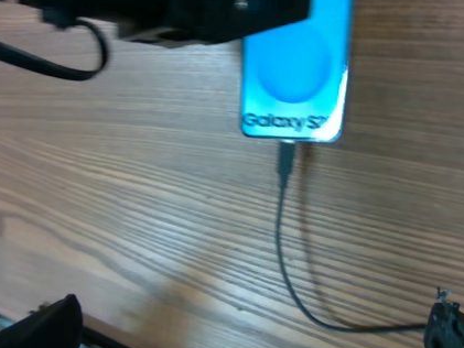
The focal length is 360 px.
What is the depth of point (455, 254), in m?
0.241
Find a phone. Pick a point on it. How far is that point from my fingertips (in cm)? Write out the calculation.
Where the fingertips would meet: at (253, 318), depth ~ 9.5 cm
Phone: at (295, 55), depth ~ 24.1 cm
Forward = object depth - fingertip depth = 24.1 - 9.5 = 14.6 cm
Right of the fingertips ~ 2.8 cm
Down from the fingertips ~ -12.4 cm
Total distance = sqrt(forward**2 + right**2 + down**2) = sqrt(14.6**2 + 2.8**2 + (-12.4)**2) = 19.4 cm
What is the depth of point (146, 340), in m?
0.406
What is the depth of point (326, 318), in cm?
29.6
